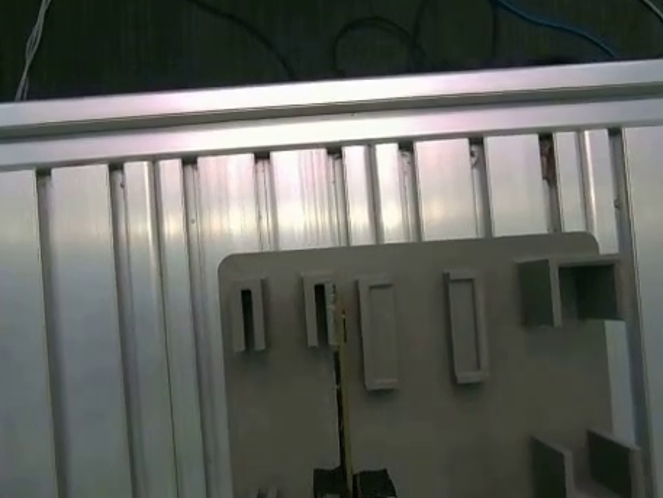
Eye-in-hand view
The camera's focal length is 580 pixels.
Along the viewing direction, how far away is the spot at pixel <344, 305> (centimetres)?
30.3
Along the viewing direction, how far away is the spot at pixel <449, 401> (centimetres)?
30.5
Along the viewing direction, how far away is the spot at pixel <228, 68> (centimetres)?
115.8
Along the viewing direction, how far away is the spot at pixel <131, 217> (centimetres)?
31.2
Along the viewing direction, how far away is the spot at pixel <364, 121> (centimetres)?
32.3
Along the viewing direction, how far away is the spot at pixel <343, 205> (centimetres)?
32.1
